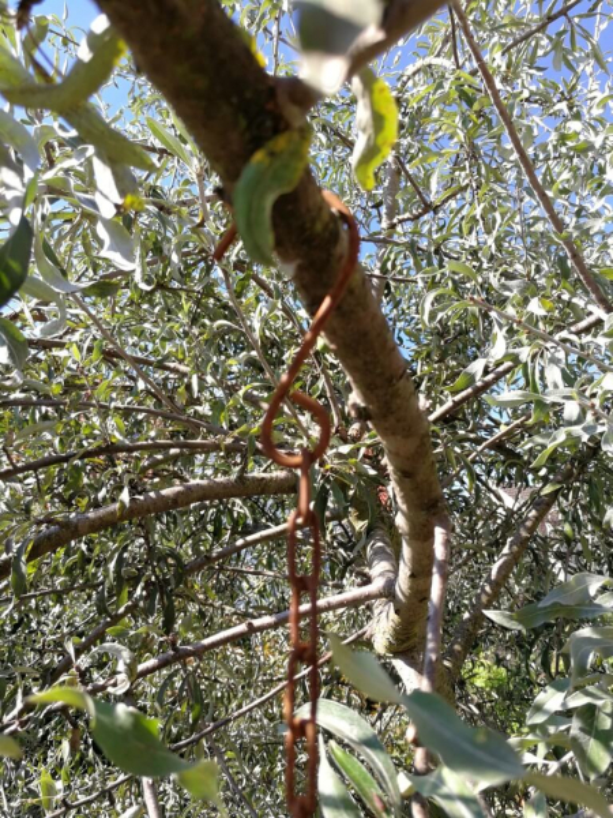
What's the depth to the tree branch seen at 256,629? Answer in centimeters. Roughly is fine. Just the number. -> 111
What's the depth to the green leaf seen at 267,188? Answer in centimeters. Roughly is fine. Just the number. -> 48
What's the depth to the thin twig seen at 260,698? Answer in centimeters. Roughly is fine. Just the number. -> 115
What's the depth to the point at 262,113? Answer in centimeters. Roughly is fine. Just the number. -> 49
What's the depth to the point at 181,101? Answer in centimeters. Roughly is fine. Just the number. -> 48
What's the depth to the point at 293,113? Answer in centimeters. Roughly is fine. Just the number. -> 48
